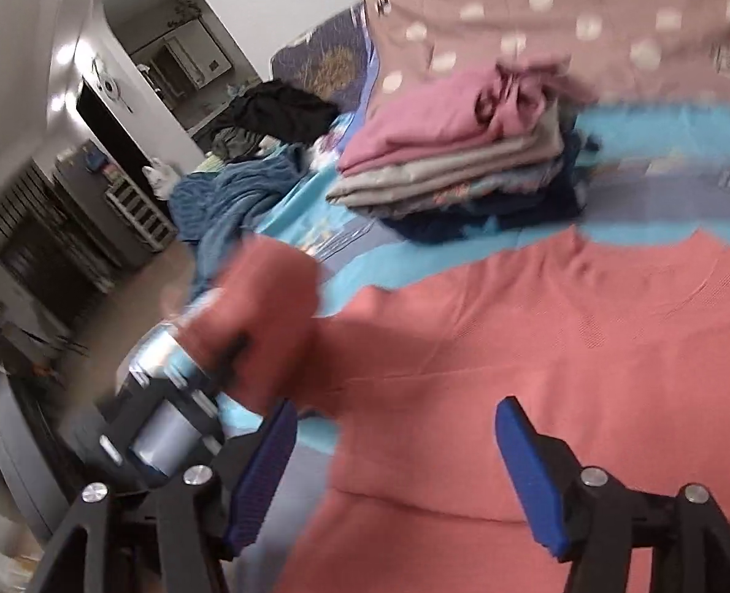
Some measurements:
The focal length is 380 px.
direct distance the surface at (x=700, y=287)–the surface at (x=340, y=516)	0.300 m
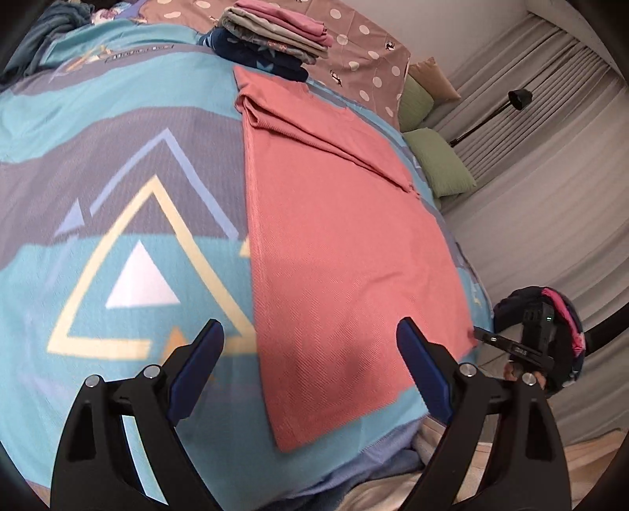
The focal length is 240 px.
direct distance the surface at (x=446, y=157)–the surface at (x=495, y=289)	0.801 m
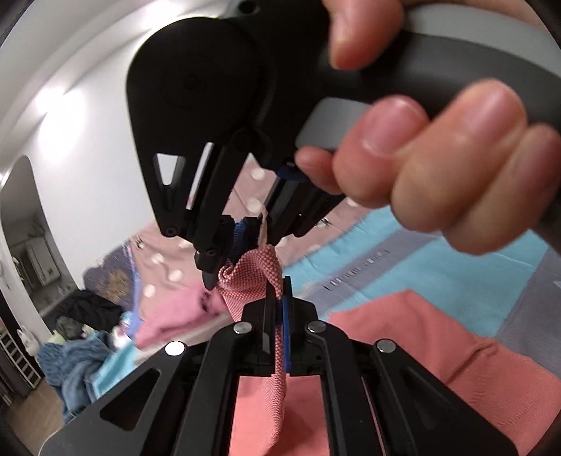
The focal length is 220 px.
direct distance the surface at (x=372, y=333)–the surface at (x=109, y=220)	1.461 m
